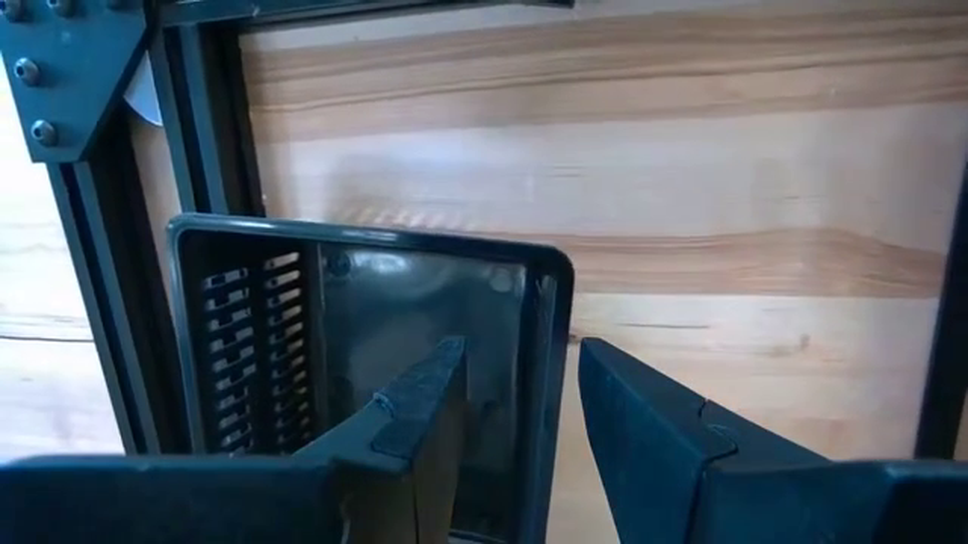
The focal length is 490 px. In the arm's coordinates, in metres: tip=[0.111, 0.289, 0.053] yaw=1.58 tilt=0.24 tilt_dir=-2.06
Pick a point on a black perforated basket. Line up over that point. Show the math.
Black perforated basket: at (363, 363)
Where the gripper would land: (540, 337)
Gap right in the picture ≈ -0.072 m
Gap up in the picture ≈ -0.033 m
Picture right, in the arm's axes = (cos(yaw), sin(yaw)) = (cos(1.58), sin(1.58)) = (-0.009, 1.000)
Picture up, in the arm's axes = (-sin(yaw), cos(yaw)) = (-1.000, -0.009)
Move = gap right × picture right + gap up × picture up = -0.072 × (-0.009, 1.000) + (-0.033) × (-1.000, -0.009) = (0.034, -0.072) m
New position = tip + move = (0.111, 0.289) + (0.034, -0.072) = (0.145, 0.217) m
Length of the move = √(0.034² + (-0.072)²) = 0.080 m
Lined up before the move (within 0.02 m)? 0.080 ≥ 0.02, so no
